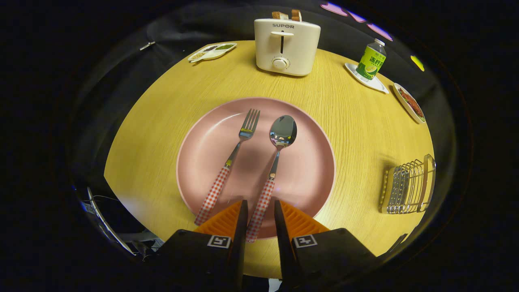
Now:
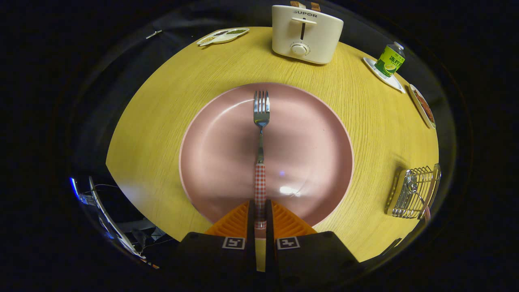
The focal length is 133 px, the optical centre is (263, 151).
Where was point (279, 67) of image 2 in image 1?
[263, 82]
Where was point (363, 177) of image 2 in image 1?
[349, 179]
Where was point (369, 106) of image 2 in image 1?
[351, 112]
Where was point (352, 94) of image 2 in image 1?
[333, 103]
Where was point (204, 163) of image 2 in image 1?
[198, 174]
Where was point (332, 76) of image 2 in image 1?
[312, 86]
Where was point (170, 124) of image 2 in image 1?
[165, 139]
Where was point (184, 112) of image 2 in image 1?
[178, 128]
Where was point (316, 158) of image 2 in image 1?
[300, 164]
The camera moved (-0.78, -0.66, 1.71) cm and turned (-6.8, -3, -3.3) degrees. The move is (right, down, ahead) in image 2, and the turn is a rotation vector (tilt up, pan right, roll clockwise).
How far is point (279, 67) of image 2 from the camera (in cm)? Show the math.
Match in image 1: (263, 82)
Lens distortion: too large to triangulate
Estimated depth ≈ 20.5 cm
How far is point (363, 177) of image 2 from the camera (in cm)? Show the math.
Match in image 1: (349, 179)
Lens distortion: too large to triangulate
Estimated depth ≈ 15.0 cm
